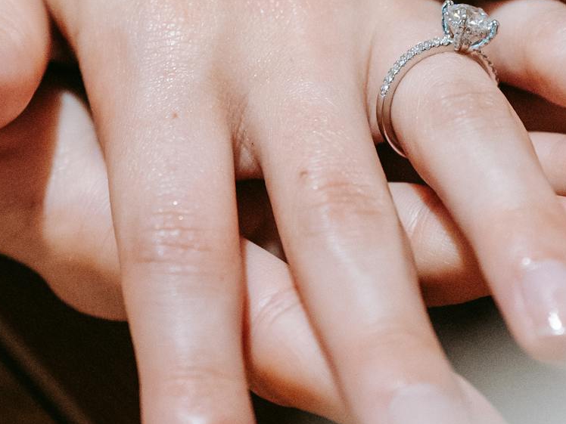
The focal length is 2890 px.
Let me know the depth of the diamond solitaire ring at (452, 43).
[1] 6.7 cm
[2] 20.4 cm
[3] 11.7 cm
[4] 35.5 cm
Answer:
4
